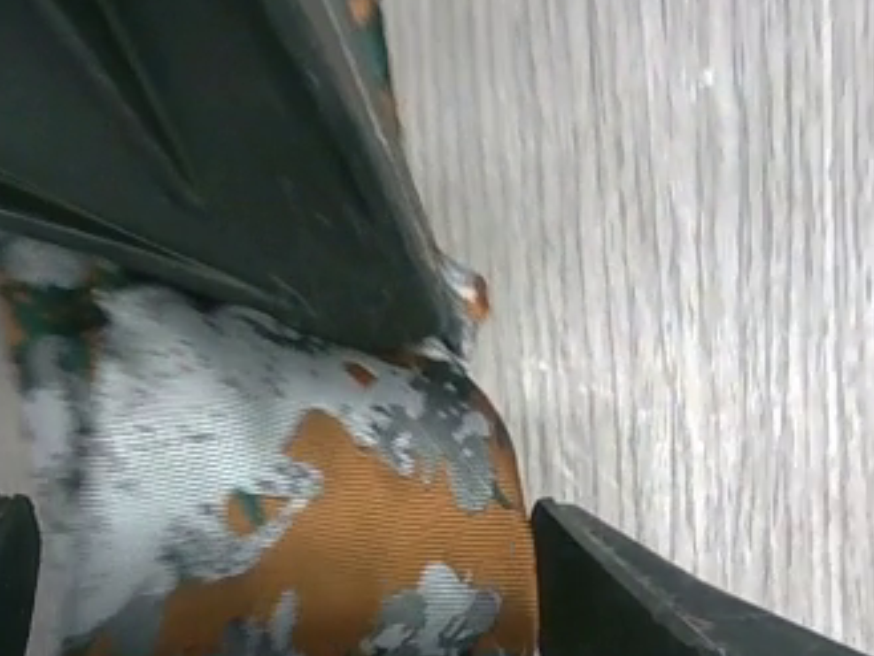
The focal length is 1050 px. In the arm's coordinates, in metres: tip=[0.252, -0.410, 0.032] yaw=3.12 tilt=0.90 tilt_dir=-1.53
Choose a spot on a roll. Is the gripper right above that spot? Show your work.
Roll: pixel (274, 553)
Going straight down, the gripper lands at: (281, 526)
Gap right in the picture ≈ 0.001 m
Gap up in the picture ≈ -0.001 m
Picture right, in the arm's axes = (cos(yaw), sin(yaw)) = (cos(3.12), sin(3.12)) = (-1.000, 0.022)
Picture up, in the arm's axes = (-sin(yaw), cos(yaw)) = (-0.022, -1.000)
Move = gap right × picture right + gap up × picture up = 0.001 × (-1.000, 0.022) + (-0.001) × (-0.022, -1.000) = (-0.001, 0.001) m
Goal = tip + move = (0.252, -0.410) + (-0.001, 0.001) = (0.251, -0.409) m
Distance to move = √((-0.001)² + 0.001²) = 0.001 m
Lined up (within 0.02 m)? 0.001 < 0.02, so yes
